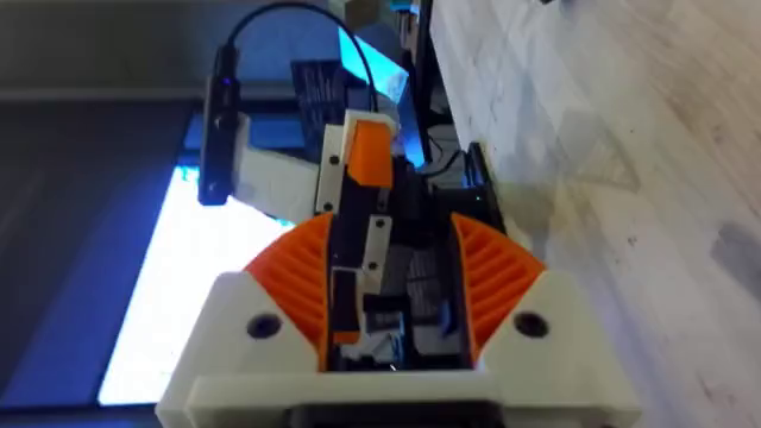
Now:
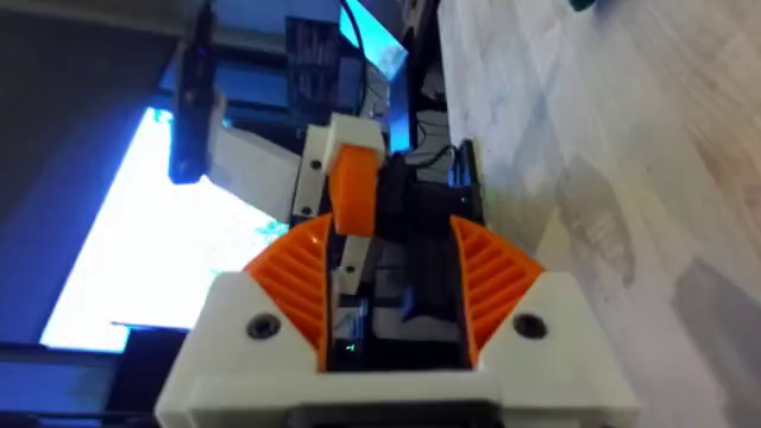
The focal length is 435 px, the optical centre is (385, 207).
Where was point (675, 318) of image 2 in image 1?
[674, 260]
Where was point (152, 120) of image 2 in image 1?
[181, 179]
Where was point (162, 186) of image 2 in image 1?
[197, 239]
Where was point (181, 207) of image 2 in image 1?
[218, 257]
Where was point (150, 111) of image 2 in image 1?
[178, 171]
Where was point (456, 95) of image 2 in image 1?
[457, 102]
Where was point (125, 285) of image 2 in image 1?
[175, 340]
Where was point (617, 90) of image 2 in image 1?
[593, 66]
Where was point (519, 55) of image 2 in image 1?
[506, 53]
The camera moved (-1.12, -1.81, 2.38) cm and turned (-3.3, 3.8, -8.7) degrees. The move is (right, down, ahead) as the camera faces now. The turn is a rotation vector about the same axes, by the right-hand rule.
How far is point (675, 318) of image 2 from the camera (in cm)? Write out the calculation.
Same point in image 1: (674, 260)
Lens distortion: small
Without the rotation = (674, 260) rotated by (3.3, -3.8, 8.7) degrees = (623, 272)
Shift in x = 623 - 675 = -52 px
Pixels from centre = 623 - 385 = 238 px
Depth = (focal length · move right - pixels from centre · move ahead) / shift = (435 · (-1.12) - 238 · 2.38) / (-52) = (-487.2 - 566.44) / (-52) = -1053.64 / (-52) = 20.3 cm
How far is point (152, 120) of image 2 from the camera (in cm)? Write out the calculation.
Same point in image 1: (181, 179)
Lens distortion: small
Without the rotation = (181, 179) rotated by (3.3, -3.8, 8.7) degrees = (152, 118)
Shift in y = 118 - 120 = -2 px, too small to triangulate
Depth ≈ 271.4 cm
